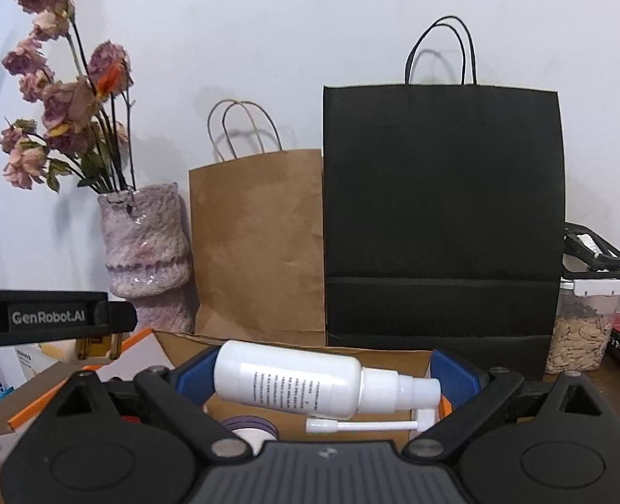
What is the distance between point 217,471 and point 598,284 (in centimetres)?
39.4

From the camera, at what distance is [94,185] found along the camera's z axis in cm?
41.7

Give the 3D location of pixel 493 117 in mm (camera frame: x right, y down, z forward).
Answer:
(177, -135, 274)

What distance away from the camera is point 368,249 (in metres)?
0.33

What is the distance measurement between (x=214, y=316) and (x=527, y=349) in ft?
1.33

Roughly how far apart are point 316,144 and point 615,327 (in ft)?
1.62

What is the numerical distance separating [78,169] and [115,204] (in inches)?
4.92

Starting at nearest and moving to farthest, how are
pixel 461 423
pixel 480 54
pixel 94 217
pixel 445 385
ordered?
pixel 461 423 → pixel 445 385 → pixel 480 54 → pixel 94 217

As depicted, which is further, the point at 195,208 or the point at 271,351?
the point at 195,208

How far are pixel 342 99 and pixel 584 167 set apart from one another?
1.142 feet

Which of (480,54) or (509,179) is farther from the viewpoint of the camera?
(480,54)

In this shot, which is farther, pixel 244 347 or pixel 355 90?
pixel 355 90

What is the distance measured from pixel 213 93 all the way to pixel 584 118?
54.6cm

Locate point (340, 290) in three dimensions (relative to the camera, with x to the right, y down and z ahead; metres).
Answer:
(0.031, 0.040, 0.345)

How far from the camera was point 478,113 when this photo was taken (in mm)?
279

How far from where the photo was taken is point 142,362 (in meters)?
0.34

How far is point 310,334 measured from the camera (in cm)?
39.3

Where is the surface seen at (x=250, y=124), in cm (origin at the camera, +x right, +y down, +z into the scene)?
(-8.7, -18.3, 45.1)

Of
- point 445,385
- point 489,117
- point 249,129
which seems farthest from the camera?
point 249,129

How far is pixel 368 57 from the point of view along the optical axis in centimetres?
38.9

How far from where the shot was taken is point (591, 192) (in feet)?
1.12

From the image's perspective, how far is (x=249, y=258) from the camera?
0.41 m

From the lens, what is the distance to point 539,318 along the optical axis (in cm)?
28.9
